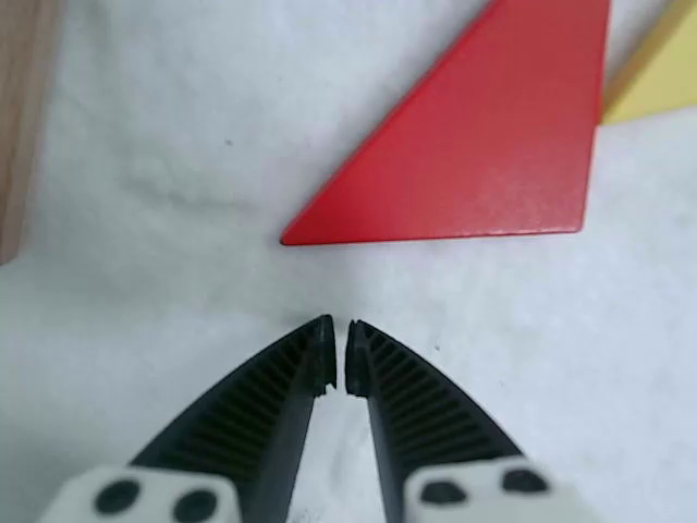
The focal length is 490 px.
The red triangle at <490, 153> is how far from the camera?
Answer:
about 10.7cm
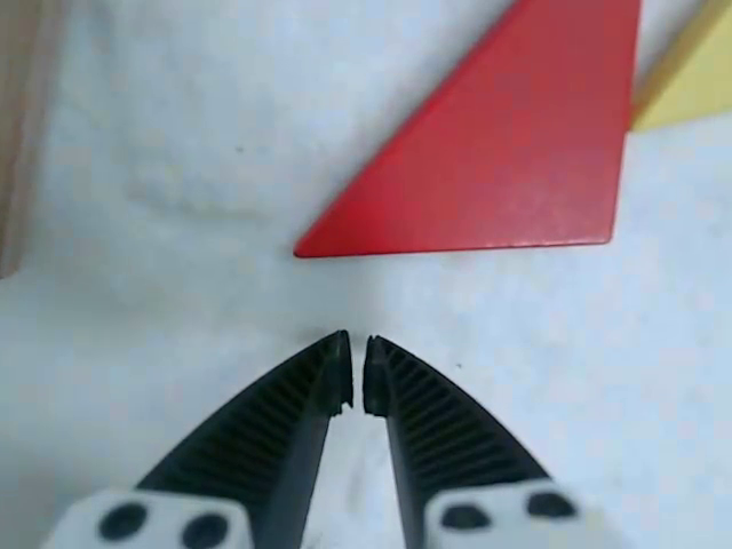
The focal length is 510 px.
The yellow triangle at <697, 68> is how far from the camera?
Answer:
about 10.1cm
